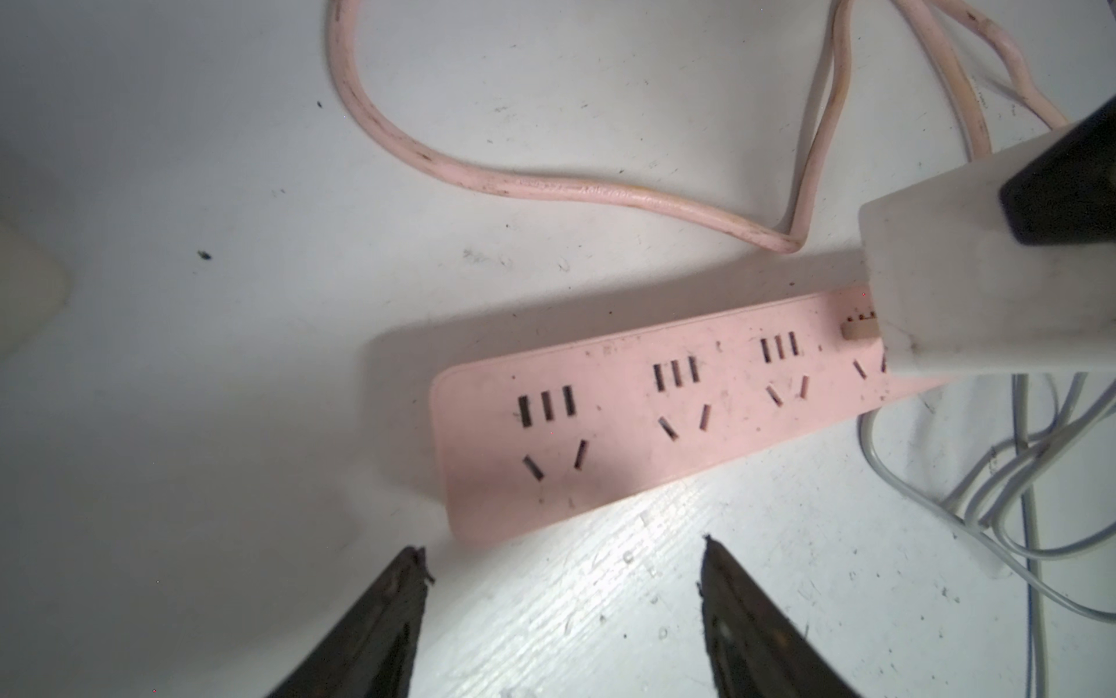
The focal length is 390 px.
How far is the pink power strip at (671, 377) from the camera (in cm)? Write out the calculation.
Real span ≈ 4.3 cm
Endpoints: (655, 327), (702, 470)
Apparent span = √((702 - 655)² + (470 - 327)²) = 151 px
Depth = focal length × real span / apparent span = 390 × 4.3 / 151 = 11.1 cm
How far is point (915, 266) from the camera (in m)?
0.11
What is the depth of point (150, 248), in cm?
10.5
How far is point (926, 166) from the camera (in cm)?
21.2
